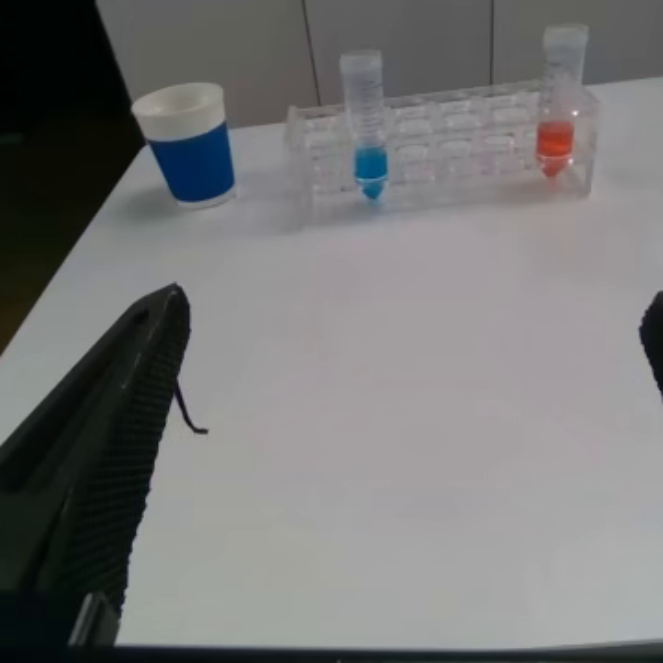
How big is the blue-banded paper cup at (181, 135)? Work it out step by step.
Real size ≈ 10.9 cm
Opposite edges: (175, 85), (192, 207)
Apparent size = √((192 − 175)² + (207 − 85)²) = 123 px
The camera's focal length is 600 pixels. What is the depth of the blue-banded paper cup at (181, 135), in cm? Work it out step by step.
Depth = focal length × real size ÷ apparent size = 600 × 10.9 ÷ 123 = 53.2 cm
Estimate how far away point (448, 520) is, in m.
0.275
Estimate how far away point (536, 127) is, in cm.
46.1
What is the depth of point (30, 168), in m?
2.715
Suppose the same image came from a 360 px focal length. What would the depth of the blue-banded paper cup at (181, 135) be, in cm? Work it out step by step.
Depth = focal length × real size ÷ apparent size = 360 × 10.9 ÷ 123 = 31.9 cm
